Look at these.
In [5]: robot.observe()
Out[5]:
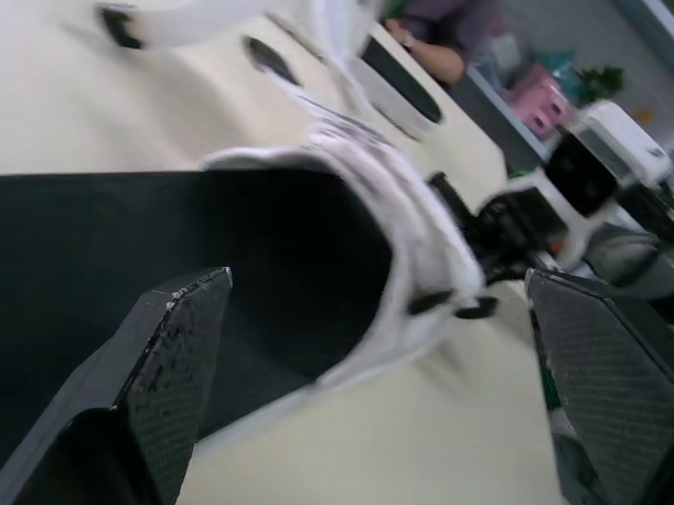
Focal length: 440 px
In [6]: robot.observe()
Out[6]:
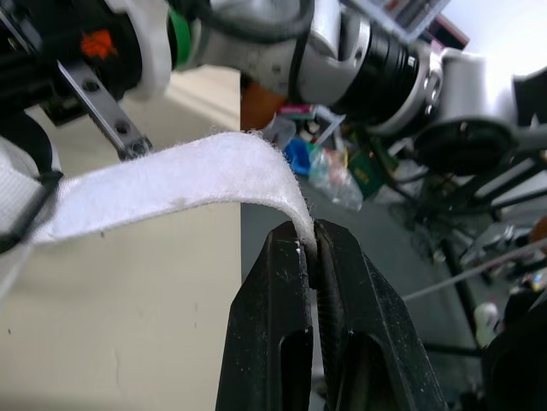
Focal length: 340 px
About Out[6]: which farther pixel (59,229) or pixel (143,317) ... Pixel (143,317).
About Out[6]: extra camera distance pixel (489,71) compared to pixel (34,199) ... 12.1 cm.
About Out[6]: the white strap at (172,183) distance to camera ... 8.3 cm.
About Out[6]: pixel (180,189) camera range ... 8.1 cm.
